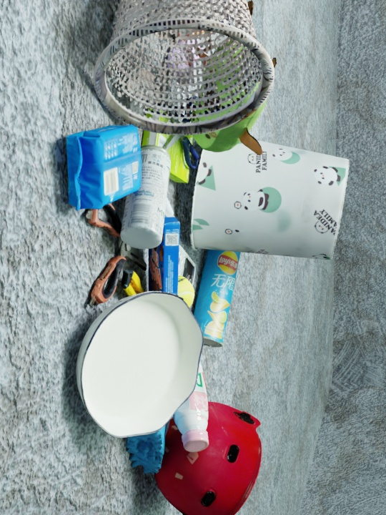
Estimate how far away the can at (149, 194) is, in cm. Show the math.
Edge pixels: (157, 146), (138, 248)
Actual size parallel to the image plane ≈ 14.7 cm
Size in the image = sqrt((157 - 138)^2 + (248 - 146)^2) = 104 px
Focal length ≈ 660 px
Distance from the camera = focal length * actual size / size in the image = 660 * 14.7 / 104 = 93.3 cm
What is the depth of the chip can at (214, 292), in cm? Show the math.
Edge pixels: (223, 251), (206, 344)
Actual size parallel to the image plane ≈ 18.8 cm
Size in the image = sqrt((223 - 206)^2 + (344 - 251)^2) = 95 px
Distance from the camera = focal length * actual size / size in the image = 660 * 18.8 / 95 = 130.6 cm
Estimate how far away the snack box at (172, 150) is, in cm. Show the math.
Edge pixels: (144, 130), (188, 182)
Actual size parallel to the image plane ≈ 11.1 cm
Size in the image = sqrt((188 - 144)^2 + (182 - 130)^2) = 68 px
Distance from the camera = focal length * actual size / size in the image = 660 * 11.1 / 68 = 107.7 cm
